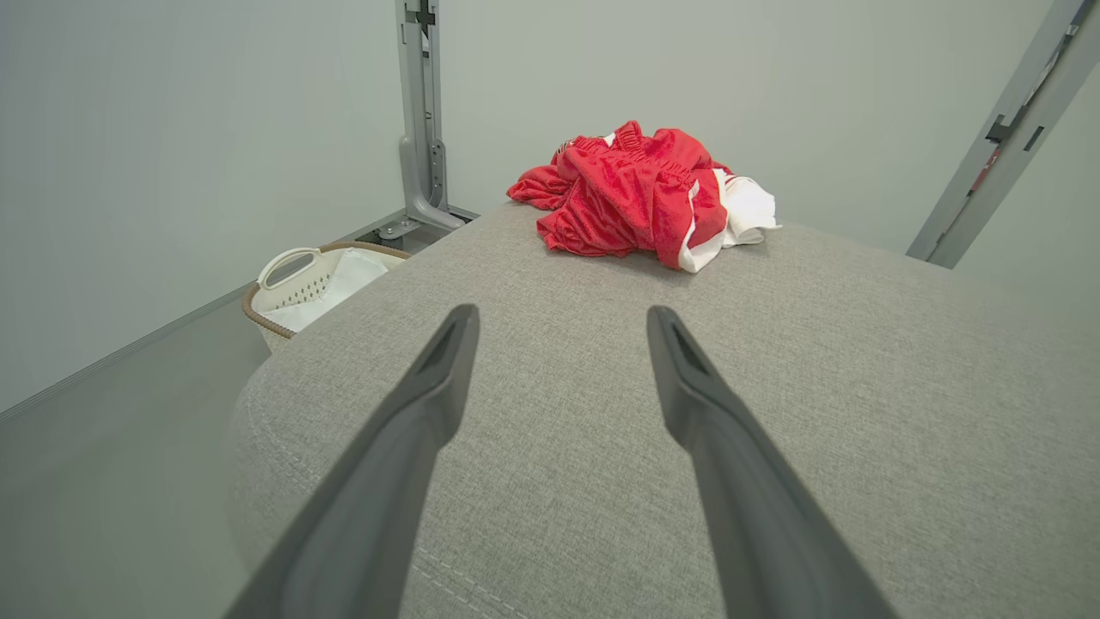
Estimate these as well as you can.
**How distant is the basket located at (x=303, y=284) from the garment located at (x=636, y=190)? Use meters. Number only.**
0.61

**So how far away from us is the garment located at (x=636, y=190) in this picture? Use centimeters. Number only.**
32

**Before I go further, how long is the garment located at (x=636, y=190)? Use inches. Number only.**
10

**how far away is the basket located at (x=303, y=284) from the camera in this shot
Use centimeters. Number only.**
69

